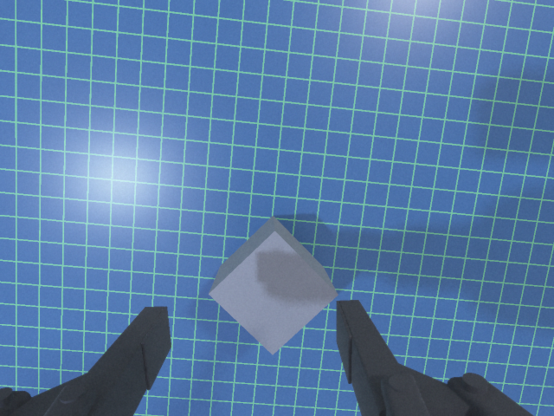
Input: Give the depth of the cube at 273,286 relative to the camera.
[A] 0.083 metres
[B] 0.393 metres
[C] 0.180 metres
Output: C
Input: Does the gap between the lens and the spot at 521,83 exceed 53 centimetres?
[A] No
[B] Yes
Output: A
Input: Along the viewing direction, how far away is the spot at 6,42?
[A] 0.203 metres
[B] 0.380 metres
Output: A
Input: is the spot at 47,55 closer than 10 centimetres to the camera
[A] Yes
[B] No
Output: B
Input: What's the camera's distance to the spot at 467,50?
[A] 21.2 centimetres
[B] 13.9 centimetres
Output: A
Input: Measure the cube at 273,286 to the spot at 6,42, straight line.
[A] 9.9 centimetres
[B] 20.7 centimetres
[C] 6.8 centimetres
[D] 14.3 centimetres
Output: B
